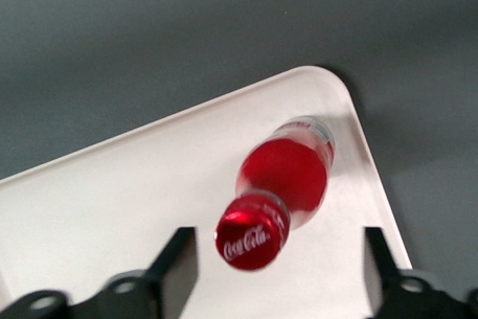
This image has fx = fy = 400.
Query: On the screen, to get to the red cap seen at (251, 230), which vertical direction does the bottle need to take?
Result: down
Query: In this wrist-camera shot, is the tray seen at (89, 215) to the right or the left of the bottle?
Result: left
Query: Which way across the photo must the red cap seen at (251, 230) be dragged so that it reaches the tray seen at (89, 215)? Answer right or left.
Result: left
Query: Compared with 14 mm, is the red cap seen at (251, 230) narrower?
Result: no
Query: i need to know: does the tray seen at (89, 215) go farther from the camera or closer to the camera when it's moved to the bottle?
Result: closer
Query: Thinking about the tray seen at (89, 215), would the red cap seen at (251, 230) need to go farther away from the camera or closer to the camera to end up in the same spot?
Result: farther
